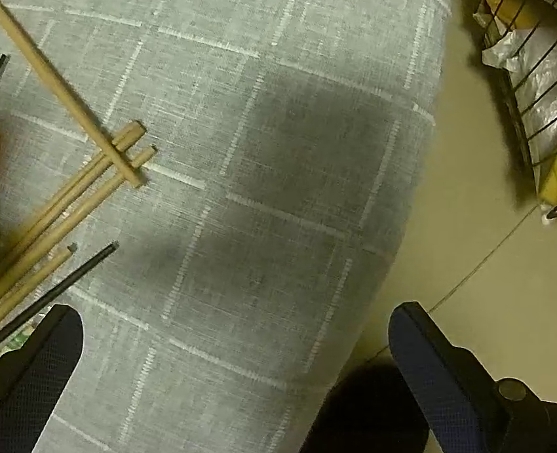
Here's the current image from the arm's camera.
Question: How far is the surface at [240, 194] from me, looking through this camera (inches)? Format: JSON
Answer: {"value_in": 7}

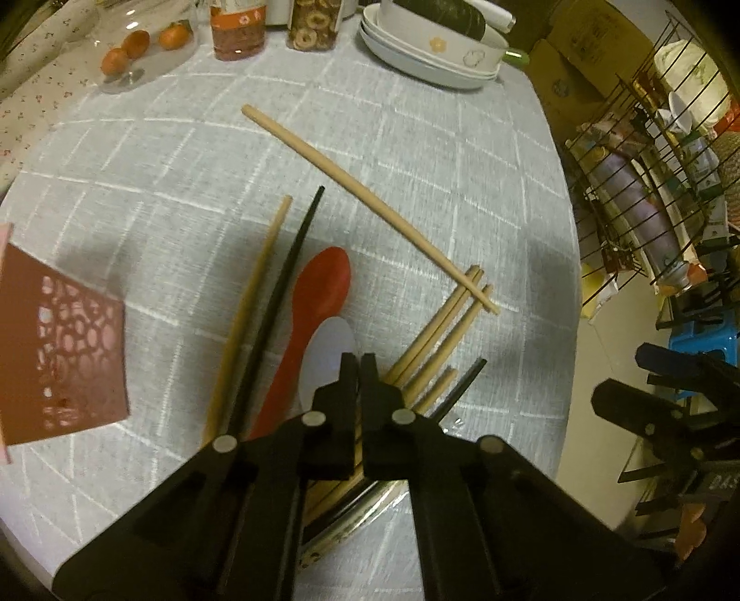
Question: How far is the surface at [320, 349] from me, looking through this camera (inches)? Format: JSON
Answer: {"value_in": 5}

